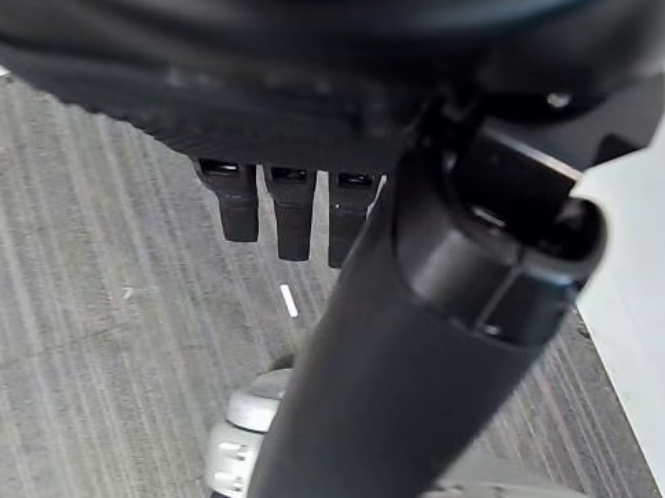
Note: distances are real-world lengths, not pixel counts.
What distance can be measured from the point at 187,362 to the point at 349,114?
57.3 centimetres

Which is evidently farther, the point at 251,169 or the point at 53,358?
the point at 53,358

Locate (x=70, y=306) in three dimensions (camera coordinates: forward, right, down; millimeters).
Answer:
(576, -346, 77)

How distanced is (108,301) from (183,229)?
13.8 centimetres

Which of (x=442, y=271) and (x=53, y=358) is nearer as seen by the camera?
(x=442, y=271)

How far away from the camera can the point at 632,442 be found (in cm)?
56.3

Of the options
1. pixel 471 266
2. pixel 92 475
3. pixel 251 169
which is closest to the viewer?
pixel 471 266

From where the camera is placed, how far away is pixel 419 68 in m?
0.049

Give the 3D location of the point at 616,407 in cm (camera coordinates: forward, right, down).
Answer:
(57.4, 41.7, 23.4)

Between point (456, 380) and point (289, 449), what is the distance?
0.115 ft

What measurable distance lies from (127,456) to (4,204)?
0.379 meters

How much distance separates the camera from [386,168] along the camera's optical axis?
7.3 cm

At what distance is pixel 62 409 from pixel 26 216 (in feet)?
0.866

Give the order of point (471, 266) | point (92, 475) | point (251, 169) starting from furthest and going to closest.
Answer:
point (92, 475), point (251, 169), point (471, 266)

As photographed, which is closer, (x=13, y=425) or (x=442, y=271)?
(x=442, y=271)

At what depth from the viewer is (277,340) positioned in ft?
1.900

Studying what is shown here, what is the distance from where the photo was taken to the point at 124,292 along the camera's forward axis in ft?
1.914

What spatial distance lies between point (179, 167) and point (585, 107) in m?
0.635

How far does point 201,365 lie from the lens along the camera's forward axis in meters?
0.566

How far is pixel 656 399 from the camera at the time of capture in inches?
22.67

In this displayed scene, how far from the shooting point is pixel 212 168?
10.3 cm

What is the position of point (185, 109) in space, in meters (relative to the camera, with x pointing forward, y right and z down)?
(0.058, -0.019, -0.018)

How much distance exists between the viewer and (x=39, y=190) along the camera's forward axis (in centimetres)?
61.0
